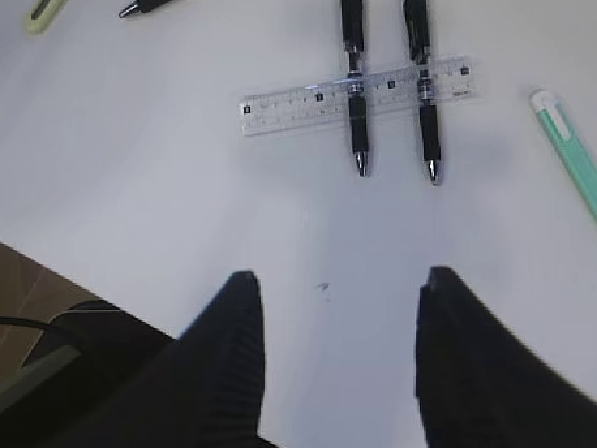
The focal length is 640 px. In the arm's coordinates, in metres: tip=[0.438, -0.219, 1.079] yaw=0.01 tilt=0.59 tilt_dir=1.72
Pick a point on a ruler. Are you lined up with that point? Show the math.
Ruler: at (321, 104)
Where the gripper would land: (370, 265)
Error right in the picture: about -0.032 m
Error up in the picture: about 0.109 m
Picture right, in the arm's axes = (cos(yaw), sin(yaw)) = (cos(0.01), sin(0.01)) = (1.000, 0.010)
Picture up, in the arm's axes = (-sin(yaw), cos(yaw)) = (-0.010, 1.000)
Move = error right * picture right + error up * picture up = -0.032 * (1.000, 0.010) + 0.109 * (-0.010, 1.000) = (-0.033, 0.109) m
New position = tip + move = (0.438, -0.219) + (-0.033, 0.109) = (0.405, -0.110) m
Distance to move = sqrt((-0.033)^2 + 0.109^2) = 0.114 m
Lined up (within 0.02 m)? 0.114 >= 0.02, so no
